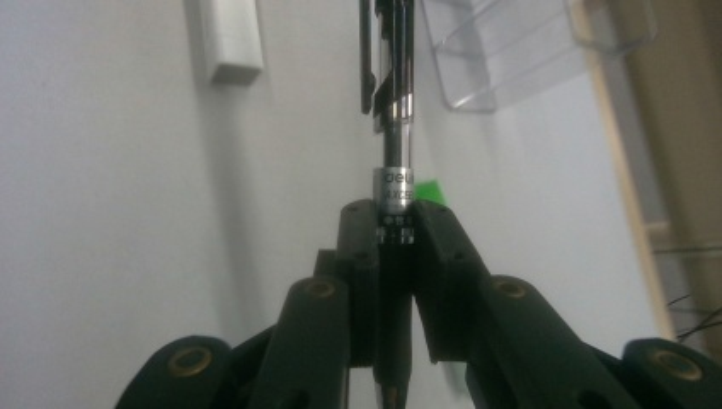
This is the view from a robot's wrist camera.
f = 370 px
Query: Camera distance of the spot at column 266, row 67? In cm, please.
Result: The depth is 17.8cm.
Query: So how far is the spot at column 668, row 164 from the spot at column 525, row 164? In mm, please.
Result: Roughly 1513mm.
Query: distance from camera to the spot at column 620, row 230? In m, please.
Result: About 0.362m from the camera.
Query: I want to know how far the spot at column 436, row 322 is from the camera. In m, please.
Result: 0.073m, roughly.
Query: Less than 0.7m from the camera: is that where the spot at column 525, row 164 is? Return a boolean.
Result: true
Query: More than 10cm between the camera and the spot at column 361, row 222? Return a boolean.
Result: false
